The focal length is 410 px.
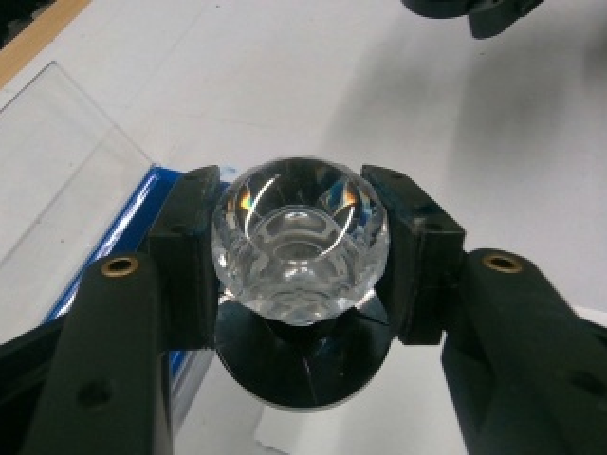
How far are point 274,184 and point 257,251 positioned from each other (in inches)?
0.64

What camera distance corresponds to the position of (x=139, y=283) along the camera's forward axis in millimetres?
71

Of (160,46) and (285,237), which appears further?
(160,46)

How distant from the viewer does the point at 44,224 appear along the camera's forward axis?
0.883 feet

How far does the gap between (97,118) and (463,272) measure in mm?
233

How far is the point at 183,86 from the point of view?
1.112 ft

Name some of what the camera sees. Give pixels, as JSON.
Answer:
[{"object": "clear faceted crystal knob", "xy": [300, 236]}]

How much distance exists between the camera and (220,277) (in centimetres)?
8.6

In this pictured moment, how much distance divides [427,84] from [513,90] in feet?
0.183

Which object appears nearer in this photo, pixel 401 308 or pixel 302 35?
pixel 401 308

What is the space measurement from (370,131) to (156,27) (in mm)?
259

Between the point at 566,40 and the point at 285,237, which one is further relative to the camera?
the point at 566,40

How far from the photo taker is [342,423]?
18.5cm

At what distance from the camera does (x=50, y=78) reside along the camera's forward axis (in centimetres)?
21.3

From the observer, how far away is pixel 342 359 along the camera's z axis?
0.102 meters

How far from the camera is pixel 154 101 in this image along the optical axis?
332 mm

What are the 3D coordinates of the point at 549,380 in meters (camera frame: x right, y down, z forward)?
(0.031, 0.020, 0.055)

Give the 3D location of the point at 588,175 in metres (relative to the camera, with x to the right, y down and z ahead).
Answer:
(0.163, -0.030, 0.249)
